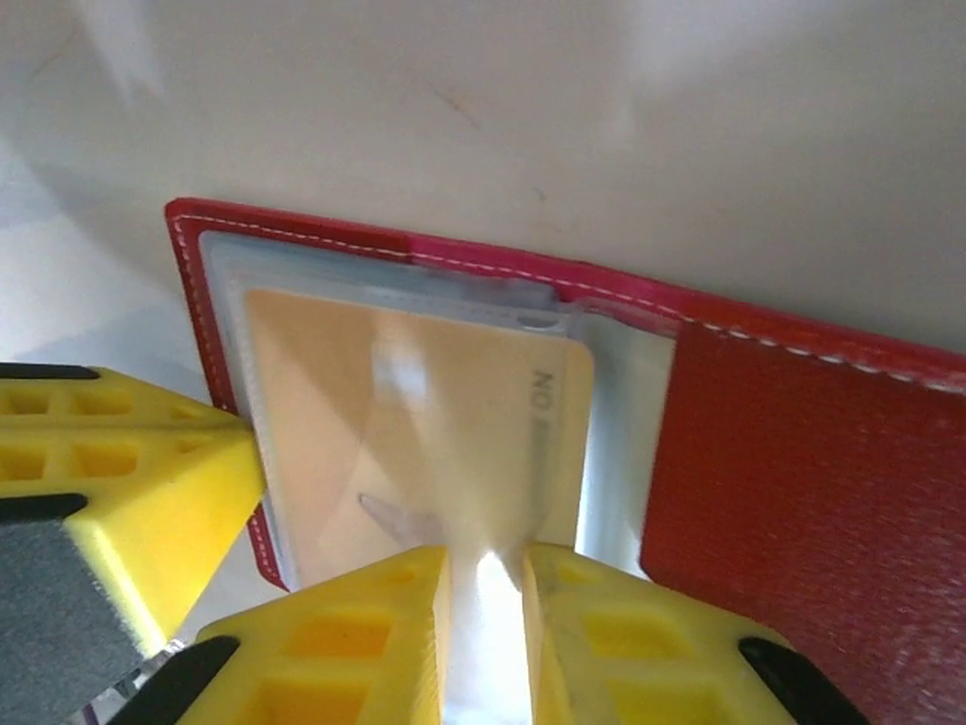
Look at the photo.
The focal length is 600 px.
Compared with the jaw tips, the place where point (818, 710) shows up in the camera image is lower.
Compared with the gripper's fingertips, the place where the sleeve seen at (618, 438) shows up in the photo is higher.
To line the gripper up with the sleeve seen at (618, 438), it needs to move 2 centimeters to the right.
